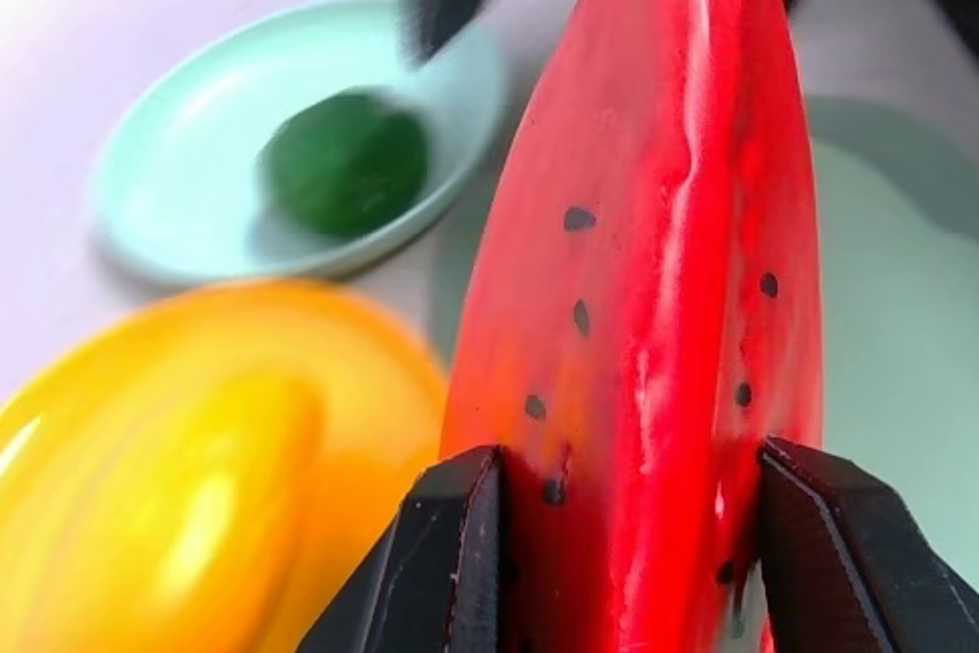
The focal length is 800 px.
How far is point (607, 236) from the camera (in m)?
0.09
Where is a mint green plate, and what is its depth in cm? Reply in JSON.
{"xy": [186, 214], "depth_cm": 33.9}
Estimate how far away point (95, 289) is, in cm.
33.6
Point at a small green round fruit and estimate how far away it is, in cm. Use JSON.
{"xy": [347, 164], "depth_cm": 29.9}
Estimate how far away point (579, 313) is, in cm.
8.8
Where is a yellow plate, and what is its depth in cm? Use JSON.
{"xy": [133, 547], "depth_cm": 23.0}
